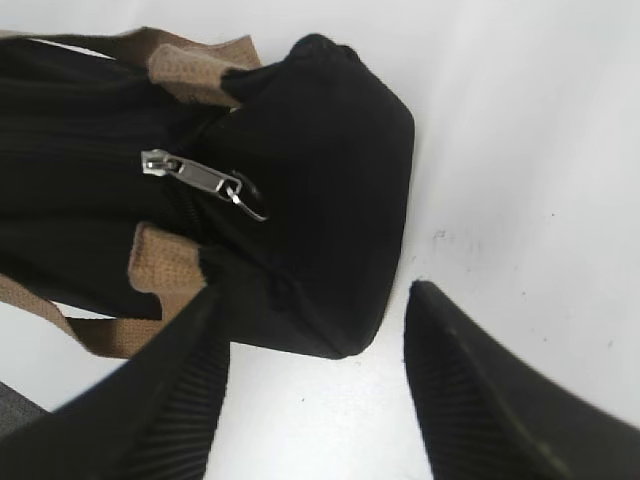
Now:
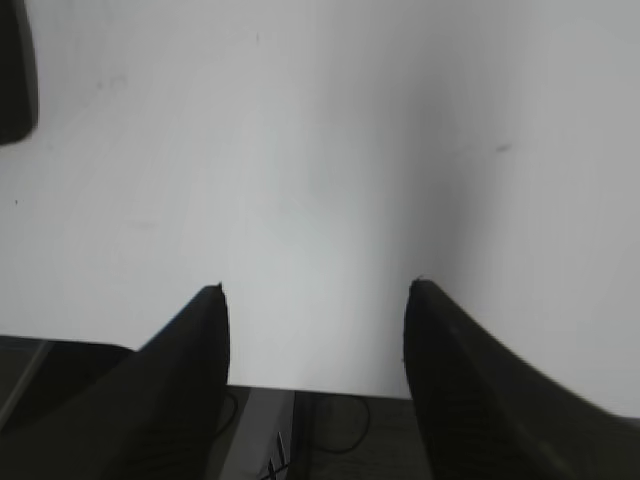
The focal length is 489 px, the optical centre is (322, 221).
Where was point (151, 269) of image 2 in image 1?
out of view
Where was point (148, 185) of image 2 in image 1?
hidden
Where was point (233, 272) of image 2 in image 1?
out of view
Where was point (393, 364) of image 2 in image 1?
out of view
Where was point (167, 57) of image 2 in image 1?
[513, 313]
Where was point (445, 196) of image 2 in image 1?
out of view
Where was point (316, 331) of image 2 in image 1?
out of view
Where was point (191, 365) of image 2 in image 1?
on the gripper
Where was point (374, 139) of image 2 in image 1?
out of view
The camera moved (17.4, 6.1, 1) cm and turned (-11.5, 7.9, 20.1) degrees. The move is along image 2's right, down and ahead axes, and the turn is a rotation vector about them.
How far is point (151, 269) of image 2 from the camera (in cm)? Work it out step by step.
In image 1: out of view, so can't triangulate
Depth ≈ 34.5 cm
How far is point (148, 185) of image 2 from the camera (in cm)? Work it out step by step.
In image 1: hidden, so can't triangulate
Depth ≈ 33.1 cm
